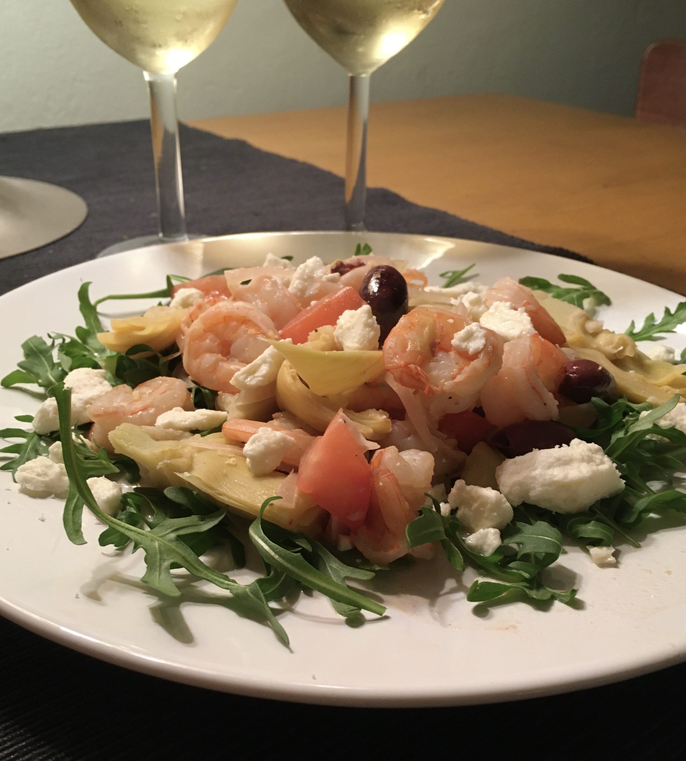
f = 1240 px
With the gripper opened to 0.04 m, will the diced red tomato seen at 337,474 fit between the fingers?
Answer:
yes
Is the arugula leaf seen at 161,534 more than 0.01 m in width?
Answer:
yes
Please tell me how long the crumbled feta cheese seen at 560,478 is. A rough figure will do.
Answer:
roughly 0.03 m
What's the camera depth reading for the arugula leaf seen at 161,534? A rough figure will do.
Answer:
roughly 0.29 m
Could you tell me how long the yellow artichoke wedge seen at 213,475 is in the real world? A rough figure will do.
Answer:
roughly 0.06 m
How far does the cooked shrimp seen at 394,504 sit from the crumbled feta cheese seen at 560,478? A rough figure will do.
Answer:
roughly 0.04 m
